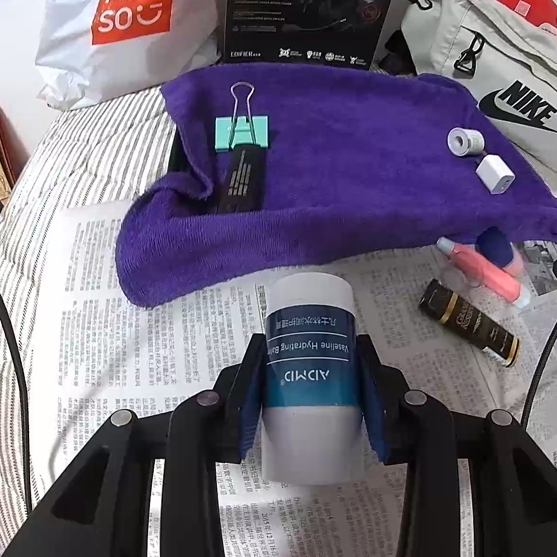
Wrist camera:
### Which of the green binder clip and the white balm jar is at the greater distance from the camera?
green binder clip

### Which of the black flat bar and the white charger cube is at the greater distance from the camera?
white charger cube

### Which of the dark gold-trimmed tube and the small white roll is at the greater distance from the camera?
small white roll

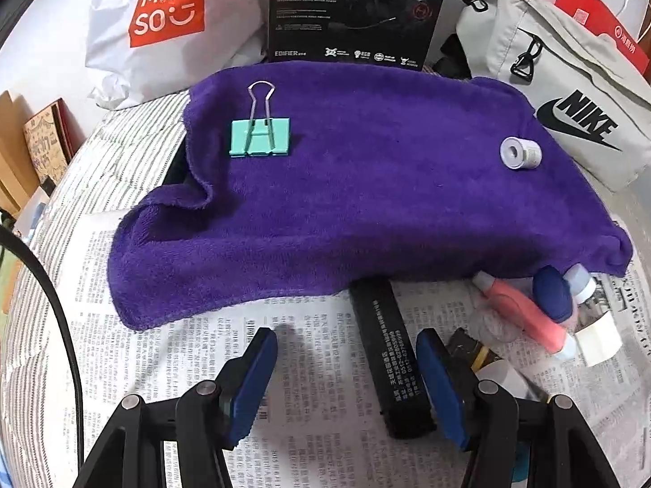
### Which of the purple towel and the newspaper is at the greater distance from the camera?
purple towel

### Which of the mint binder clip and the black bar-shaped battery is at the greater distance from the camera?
mint binder clip

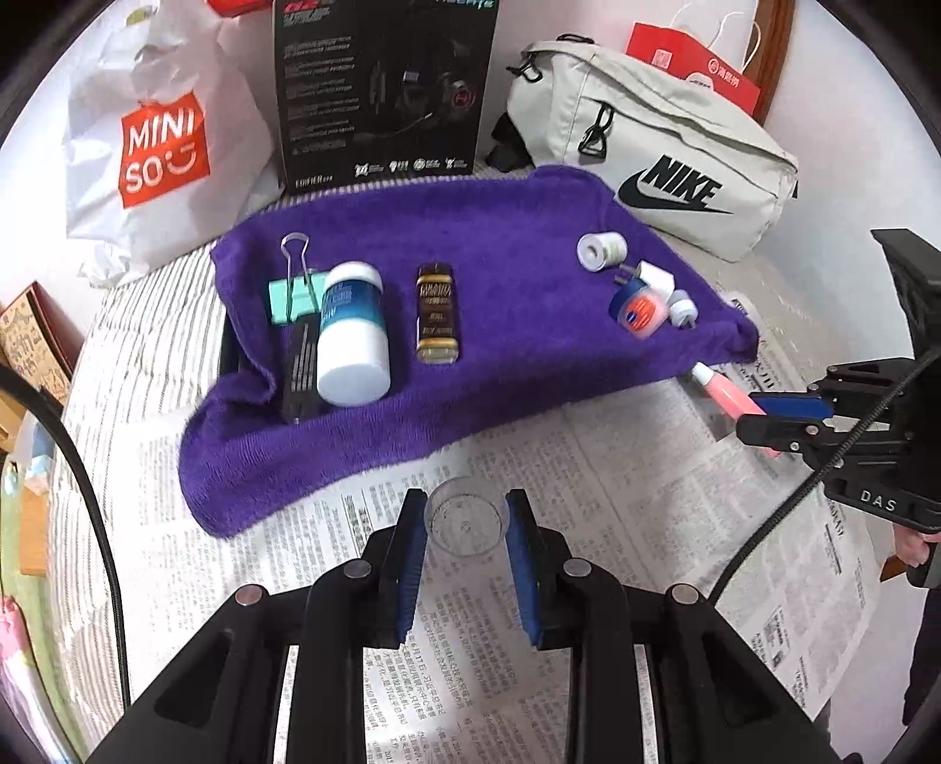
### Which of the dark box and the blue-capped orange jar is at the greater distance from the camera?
blue-capped orange jar

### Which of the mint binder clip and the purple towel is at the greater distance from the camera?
purple towel

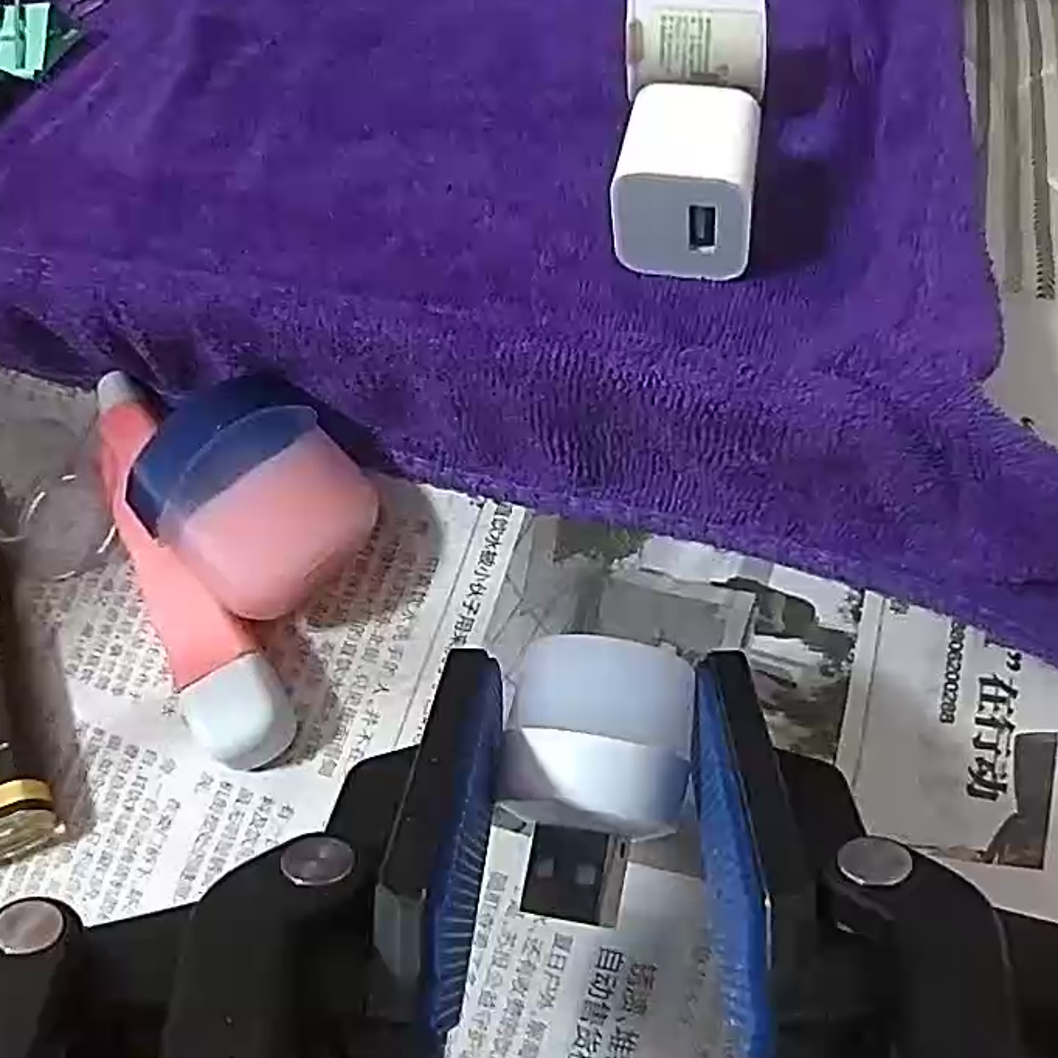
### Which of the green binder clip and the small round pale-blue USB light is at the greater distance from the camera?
green binder clip

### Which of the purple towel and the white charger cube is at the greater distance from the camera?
purple towel

